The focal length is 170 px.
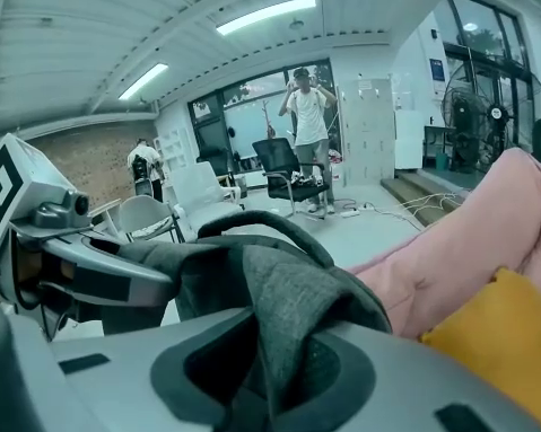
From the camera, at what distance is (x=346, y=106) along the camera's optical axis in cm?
257.5

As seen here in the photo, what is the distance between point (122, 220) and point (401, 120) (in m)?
4.07

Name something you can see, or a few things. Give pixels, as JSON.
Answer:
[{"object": "pink seat", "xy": [489, 231]}]

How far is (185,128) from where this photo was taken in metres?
3.88

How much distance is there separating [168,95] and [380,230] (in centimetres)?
547.0

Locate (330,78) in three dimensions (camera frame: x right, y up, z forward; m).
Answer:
(1.260, 2.920, 2.973)

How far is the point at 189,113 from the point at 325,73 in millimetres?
3471

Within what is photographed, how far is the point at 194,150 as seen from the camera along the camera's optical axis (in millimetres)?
4223

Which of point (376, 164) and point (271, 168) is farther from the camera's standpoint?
point (376, 164)

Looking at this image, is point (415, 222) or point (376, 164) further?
point (376, 164)

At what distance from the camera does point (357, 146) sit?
2.81 metres

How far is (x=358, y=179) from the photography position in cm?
305.2

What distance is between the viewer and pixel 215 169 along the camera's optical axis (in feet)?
8.92

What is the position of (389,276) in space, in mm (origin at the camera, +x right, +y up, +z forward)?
(225, -113, 275)

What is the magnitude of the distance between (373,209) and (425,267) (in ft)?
6.75

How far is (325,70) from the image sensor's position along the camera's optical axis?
2.93m

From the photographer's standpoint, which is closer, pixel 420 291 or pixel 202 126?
pixel 420 291

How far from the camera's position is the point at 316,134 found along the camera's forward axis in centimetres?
181.2
